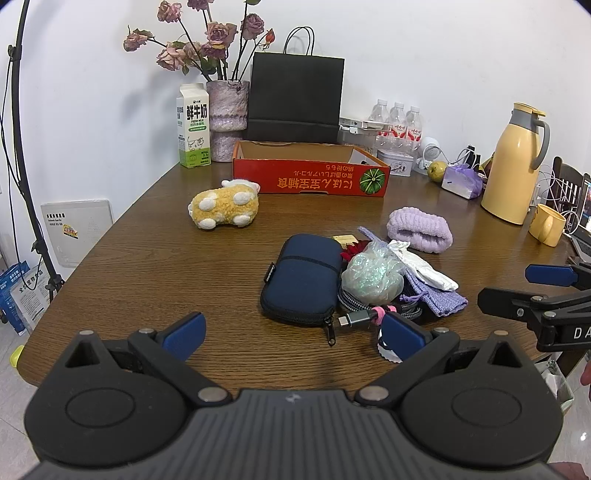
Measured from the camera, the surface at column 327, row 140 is 29.2 inches away.
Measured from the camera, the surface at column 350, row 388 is 7.7 inches away.
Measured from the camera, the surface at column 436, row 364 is 2.8 inches away.
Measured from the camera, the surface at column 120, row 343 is 3.3 inches away.
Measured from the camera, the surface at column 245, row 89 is 26.4 inches away.
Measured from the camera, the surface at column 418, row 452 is 1.5 inches away.
